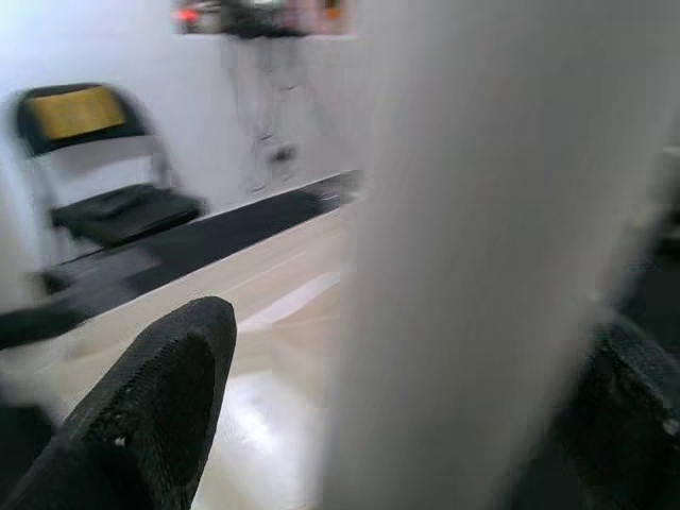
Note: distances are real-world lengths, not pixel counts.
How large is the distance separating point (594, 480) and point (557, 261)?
41 millimetres

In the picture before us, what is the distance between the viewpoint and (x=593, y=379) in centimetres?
7.2

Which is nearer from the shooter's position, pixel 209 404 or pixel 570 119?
pixel 570 119

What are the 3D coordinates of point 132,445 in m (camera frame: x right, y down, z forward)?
(-0.029, 0.028, 0.060)

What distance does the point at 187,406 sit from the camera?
75 mm

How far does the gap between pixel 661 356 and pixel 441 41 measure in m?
0.059

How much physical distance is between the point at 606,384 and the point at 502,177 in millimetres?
41

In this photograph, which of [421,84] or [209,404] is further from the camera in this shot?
[209,404]

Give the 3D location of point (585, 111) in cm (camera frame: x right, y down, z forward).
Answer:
(3.0, -1.7, 5.2)

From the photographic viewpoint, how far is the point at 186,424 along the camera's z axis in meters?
0.074

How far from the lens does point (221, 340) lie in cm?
9.0

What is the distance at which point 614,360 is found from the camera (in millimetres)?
68

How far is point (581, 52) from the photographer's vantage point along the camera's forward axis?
49 mm

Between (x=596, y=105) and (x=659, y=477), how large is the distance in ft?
0.181

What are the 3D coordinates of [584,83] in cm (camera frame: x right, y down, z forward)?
(2.9, -2.0, 5.0)

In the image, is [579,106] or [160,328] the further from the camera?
[160,328]

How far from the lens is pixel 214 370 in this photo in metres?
0.085

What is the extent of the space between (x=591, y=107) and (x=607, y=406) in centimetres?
4.8

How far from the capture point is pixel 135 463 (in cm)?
6.1

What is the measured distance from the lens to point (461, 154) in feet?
0.182
